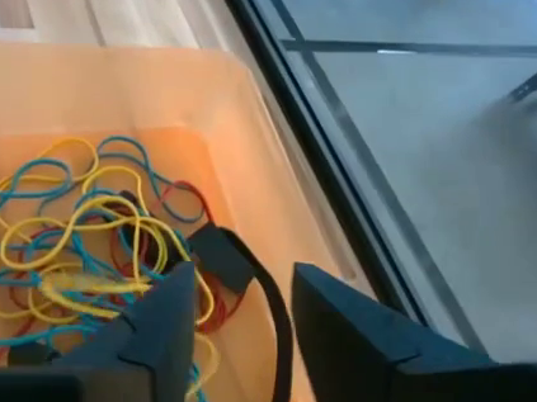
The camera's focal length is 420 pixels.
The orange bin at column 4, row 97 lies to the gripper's left.
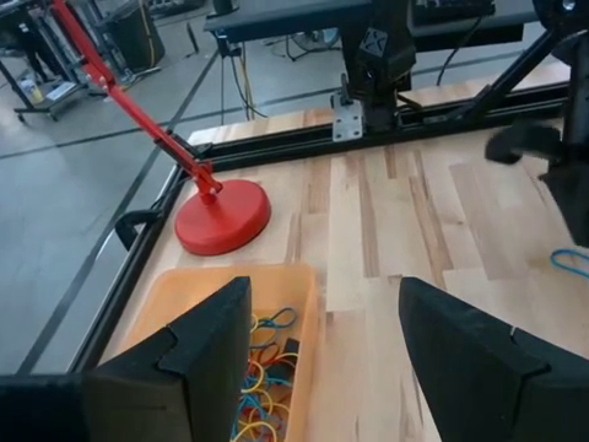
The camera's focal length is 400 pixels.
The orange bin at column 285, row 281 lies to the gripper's left.
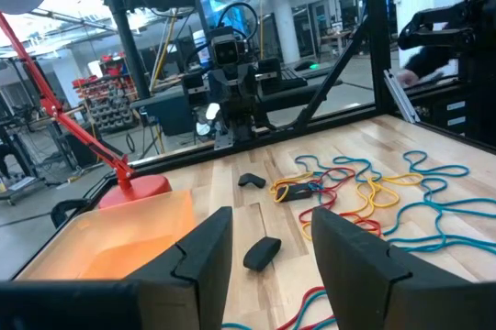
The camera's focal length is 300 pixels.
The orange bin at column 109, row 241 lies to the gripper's left.
